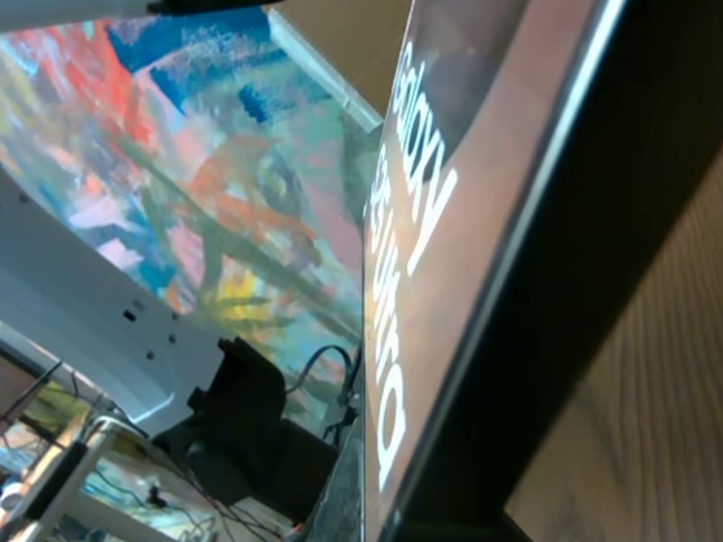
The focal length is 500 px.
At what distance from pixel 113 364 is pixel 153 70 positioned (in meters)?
0.757

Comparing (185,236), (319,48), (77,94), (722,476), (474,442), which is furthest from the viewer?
(185,236)

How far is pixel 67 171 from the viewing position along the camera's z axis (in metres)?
1.146

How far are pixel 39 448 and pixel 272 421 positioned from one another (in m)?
2.472

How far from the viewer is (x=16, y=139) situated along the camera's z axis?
3.674 feet

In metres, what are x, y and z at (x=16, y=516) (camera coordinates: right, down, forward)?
(-0.840, 0.600, 1.258)

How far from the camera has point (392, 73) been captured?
742 mm

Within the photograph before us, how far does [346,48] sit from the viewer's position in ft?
2.417

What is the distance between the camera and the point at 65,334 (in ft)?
0.926

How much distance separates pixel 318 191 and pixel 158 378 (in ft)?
2.284

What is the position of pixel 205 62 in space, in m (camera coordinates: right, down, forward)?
(-0.261, -0.353, 0.852)

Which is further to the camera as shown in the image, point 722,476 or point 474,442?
point 722,476

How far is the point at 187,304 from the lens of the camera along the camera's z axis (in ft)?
4.469

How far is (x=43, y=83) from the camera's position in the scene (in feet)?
3.248

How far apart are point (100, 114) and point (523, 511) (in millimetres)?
1033

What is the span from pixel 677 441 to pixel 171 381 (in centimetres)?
28.6

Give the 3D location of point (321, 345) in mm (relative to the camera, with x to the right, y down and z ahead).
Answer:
(-101, 193, 1302)

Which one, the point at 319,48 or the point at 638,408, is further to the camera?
the point at 319,48

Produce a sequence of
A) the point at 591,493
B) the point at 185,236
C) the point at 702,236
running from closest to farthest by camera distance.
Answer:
the point at 591,493 < the point at 702,236 < the point at 185,236

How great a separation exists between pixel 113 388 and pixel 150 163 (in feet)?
2.799

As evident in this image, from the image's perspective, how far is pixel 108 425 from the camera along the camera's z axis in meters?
1.411

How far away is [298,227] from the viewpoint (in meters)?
1.047

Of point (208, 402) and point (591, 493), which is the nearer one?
point (591, 493)
